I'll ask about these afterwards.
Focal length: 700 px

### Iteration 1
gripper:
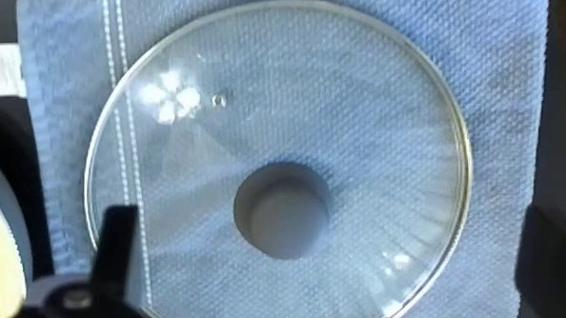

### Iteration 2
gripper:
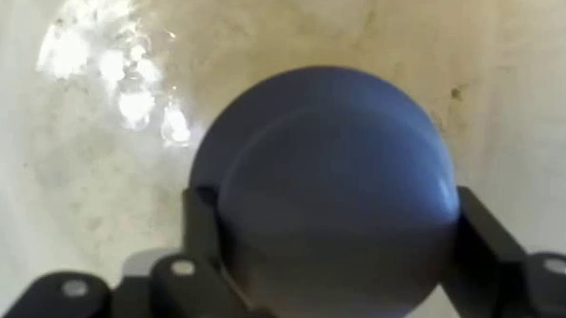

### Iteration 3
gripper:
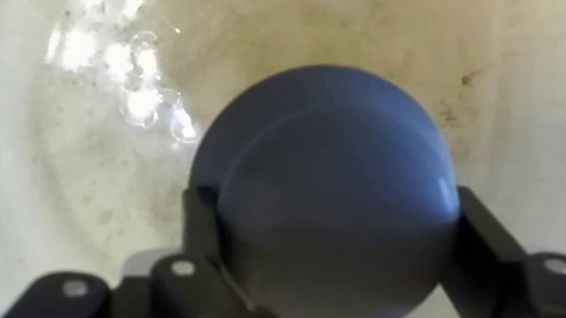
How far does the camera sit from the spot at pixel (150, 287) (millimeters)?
Roughly 121 millimeters
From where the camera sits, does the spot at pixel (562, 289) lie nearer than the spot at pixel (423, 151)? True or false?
True
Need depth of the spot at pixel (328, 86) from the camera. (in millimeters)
Roughly 160 millimeters
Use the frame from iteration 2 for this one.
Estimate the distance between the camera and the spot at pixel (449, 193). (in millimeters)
Roughly 157 millimeters
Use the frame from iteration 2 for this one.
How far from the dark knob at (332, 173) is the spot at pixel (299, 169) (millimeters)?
Roughly 7 millimeters
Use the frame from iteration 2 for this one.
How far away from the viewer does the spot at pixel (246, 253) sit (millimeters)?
Roughly 150 millimeters
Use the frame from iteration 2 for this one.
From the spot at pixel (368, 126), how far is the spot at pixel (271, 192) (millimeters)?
Roughly 26 millimeters
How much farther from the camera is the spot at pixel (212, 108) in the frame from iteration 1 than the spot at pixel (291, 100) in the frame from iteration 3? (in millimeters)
301 millimeters
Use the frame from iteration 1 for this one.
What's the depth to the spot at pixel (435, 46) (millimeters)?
Roughly 472 millimeters
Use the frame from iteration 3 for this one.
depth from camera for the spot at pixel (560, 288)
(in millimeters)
Roughly 125 millimeters
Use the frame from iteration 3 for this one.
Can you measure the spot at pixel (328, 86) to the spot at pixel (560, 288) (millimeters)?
Roughly 64 millimeters
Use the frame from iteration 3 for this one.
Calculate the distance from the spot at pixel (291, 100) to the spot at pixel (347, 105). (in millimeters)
Roughly 12 millimeters
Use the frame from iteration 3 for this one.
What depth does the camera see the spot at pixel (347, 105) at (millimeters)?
Roughly 156 millimeters
